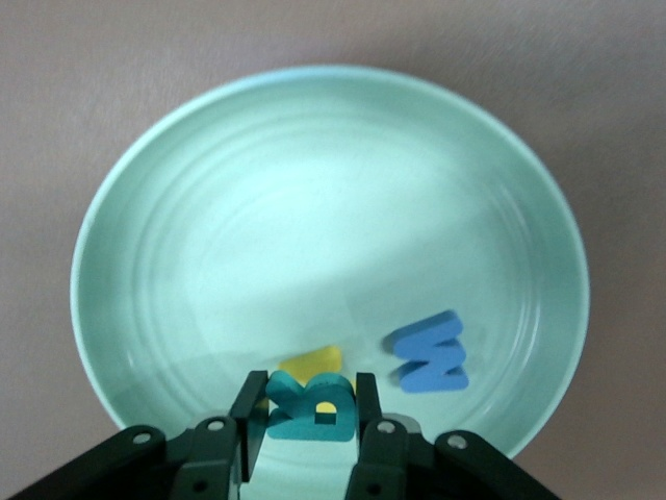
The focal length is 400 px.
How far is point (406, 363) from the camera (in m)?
0.187
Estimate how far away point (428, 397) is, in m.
0.193
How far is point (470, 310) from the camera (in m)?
0.178
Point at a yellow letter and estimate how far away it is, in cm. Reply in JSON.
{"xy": [309, 364], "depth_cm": 18.3}
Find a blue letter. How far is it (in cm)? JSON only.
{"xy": [427, 351], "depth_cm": 17.7}
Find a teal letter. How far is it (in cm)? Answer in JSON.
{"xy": [309, 408], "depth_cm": 14.8}
